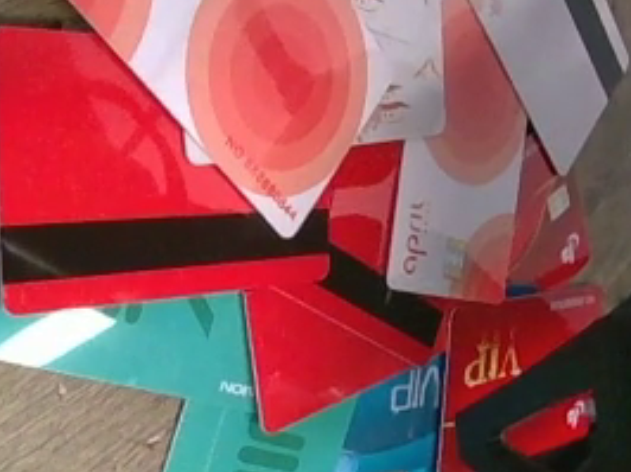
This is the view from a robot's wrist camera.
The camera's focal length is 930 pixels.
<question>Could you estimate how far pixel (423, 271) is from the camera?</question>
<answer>around 10.1 in</answer>
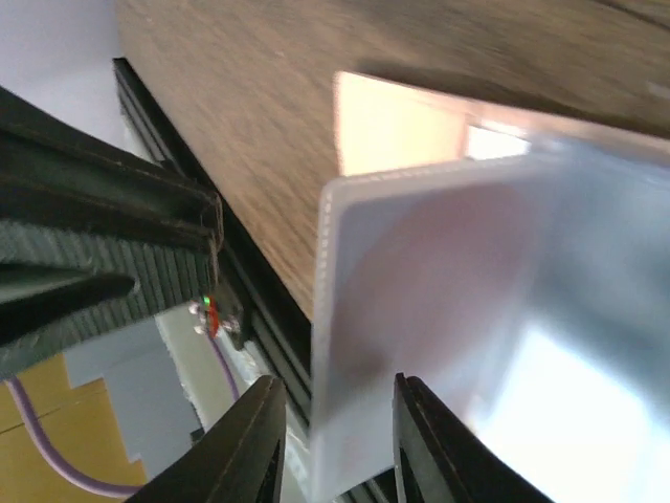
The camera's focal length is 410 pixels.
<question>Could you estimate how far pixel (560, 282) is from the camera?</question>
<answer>around 3.8 in</answer>
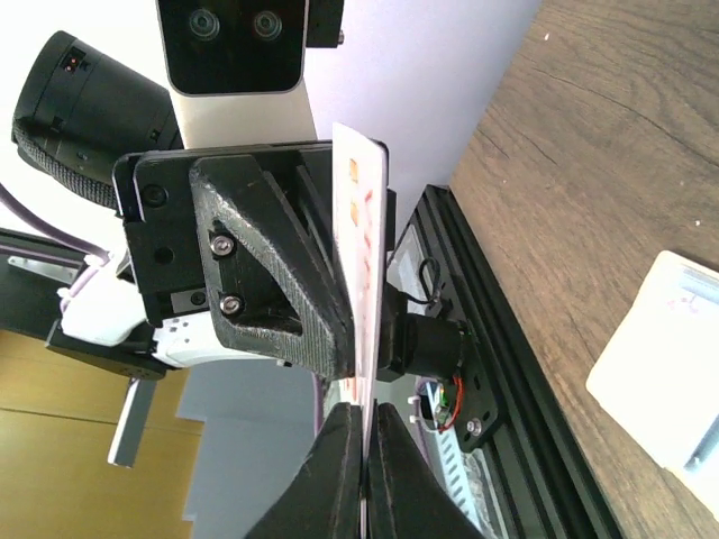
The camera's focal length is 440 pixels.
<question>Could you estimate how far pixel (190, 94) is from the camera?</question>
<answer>around 5.5 in</answer>
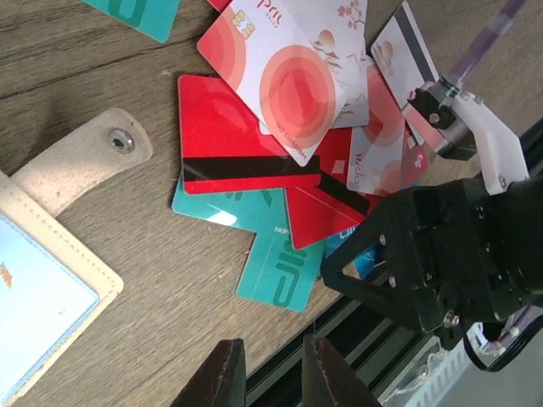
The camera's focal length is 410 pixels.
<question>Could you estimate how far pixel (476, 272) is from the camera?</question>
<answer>around 7.1 in</answer>
